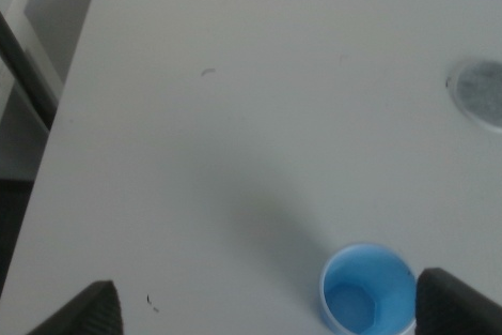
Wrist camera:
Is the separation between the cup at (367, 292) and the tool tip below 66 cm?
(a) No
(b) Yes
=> b
